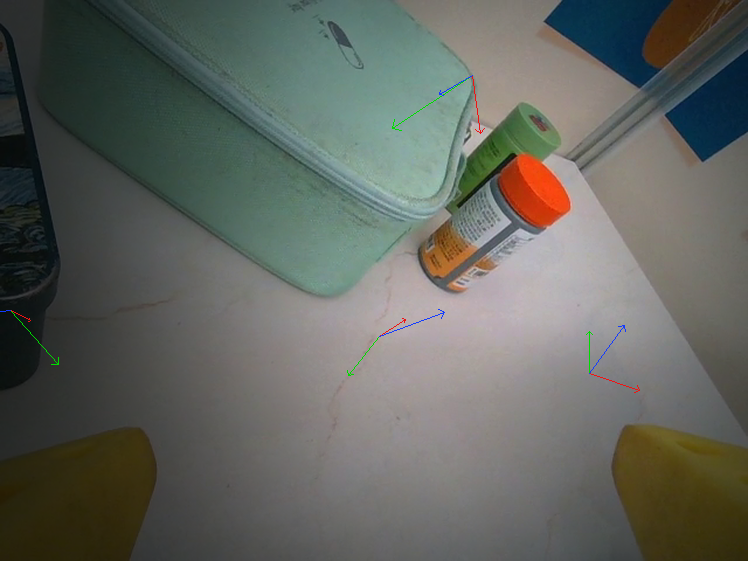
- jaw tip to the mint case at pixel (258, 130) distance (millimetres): 174
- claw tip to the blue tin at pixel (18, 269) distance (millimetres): 120
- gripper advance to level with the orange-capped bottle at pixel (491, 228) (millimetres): 233
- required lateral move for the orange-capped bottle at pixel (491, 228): right
